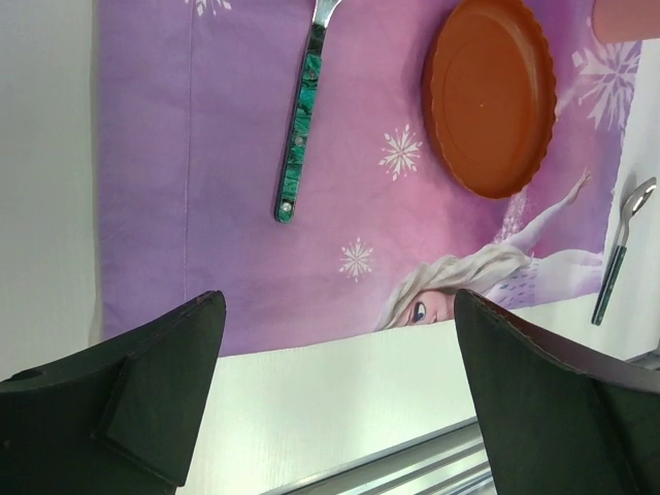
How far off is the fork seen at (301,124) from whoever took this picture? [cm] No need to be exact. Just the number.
28
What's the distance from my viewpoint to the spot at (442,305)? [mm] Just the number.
378
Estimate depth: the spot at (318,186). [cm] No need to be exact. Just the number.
30
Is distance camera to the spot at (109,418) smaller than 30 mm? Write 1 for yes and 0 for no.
0
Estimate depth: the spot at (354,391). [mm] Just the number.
356
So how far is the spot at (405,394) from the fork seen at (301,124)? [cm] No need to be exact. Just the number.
27
